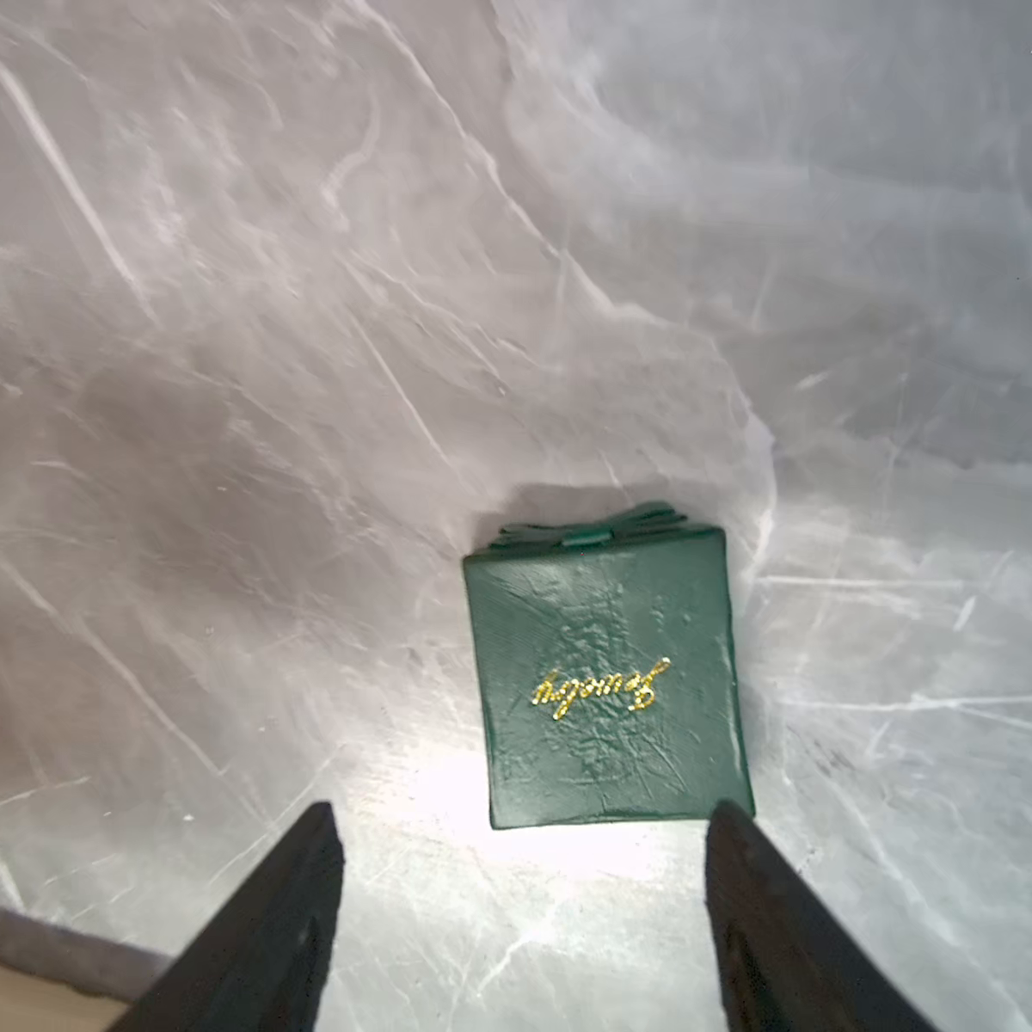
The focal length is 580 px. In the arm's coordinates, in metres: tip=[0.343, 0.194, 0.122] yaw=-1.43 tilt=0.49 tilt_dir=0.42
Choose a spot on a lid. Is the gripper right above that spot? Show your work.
Lid: at (606, 689)
Going straight down, the gripper lands at: (566, 671)
Gap right in the image ≈ 0.013 m
Gap up in the image ≈ -0.005 m
Image right, in the arm's axes = (cos(yaw), sin(yaw)) = (cos(-1.43), sin(-1.43)) = (0.140, -0.990)
Image up, in the arm's axes = (-sin(yaw), cos(yaw)) = (0.990, 0.140)
Move = gap right × image right + gap up × image up = 0.013 × (0.140, -0.990) + (-0.005) × (0.990, 0.140) = (-0.003, -0.014) m
Target = tip + move = (0.343, 0.194) + (-0.003, -0.014) = (0.340, 0.180) m
Distance to move = √((-0.003)² + (-0.014)²) = 0.014 m
Lined up (within 0.02 m)? 0.014 < 0.02, so yes
